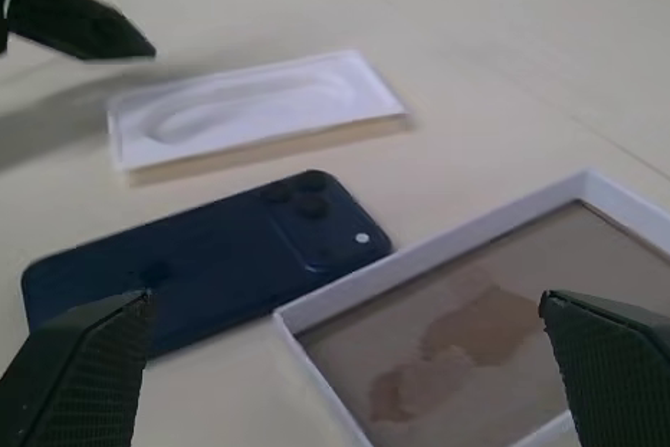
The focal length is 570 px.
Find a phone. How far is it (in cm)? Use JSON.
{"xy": [314, 242], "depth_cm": 25.9}
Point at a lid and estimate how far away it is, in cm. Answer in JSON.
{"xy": [669, 418], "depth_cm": 6.8}
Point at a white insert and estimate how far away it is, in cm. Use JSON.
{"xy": [180, 120], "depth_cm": 35.5}
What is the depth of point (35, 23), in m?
0.313
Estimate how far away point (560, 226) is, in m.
0.259
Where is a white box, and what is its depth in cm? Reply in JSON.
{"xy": [624, 207], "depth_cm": 26.3}
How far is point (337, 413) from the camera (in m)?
0.200
